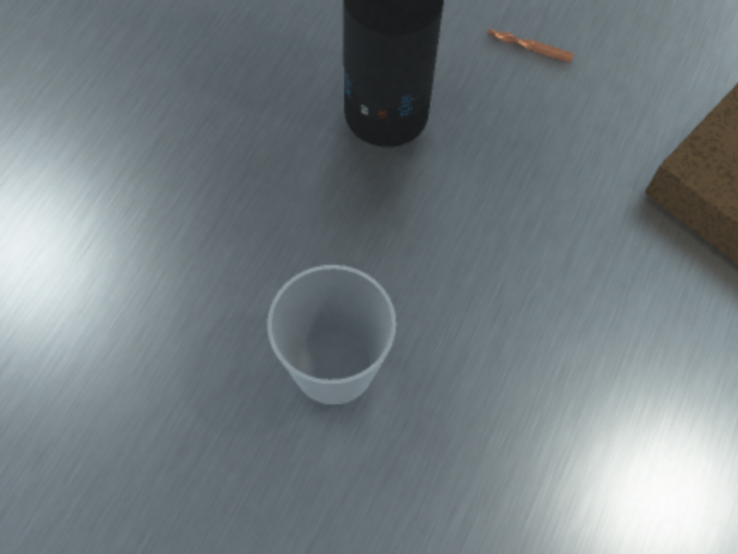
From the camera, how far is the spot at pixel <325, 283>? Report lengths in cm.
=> 68.5
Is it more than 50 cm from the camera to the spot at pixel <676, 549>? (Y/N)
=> Y
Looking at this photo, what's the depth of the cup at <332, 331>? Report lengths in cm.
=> 74.4
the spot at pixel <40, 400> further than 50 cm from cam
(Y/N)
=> Y
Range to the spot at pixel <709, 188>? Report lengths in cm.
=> 75.7
